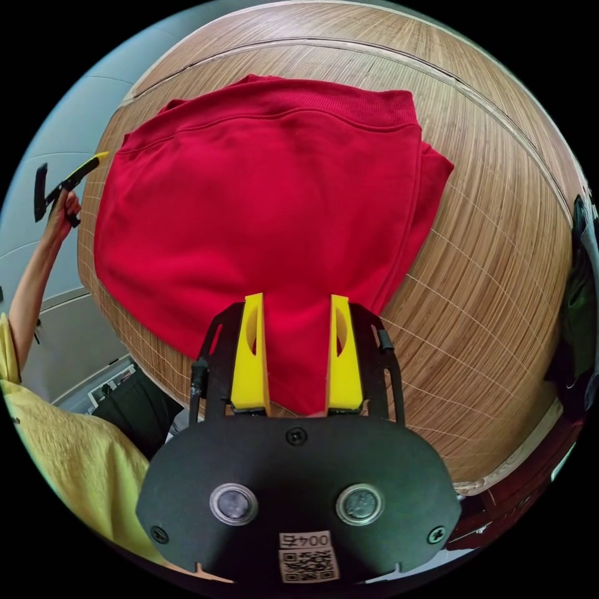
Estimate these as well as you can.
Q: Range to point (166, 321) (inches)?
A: 7.4
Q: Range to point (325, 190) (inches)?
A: 4.8
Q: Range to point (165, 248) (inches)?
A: 6.5
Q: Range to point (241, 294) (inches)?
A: 6.3
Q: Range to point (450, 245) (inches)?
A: 5.0
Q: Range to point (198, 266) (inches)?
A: 6.2
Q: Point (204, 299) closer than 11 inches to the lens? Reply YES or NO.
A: YES
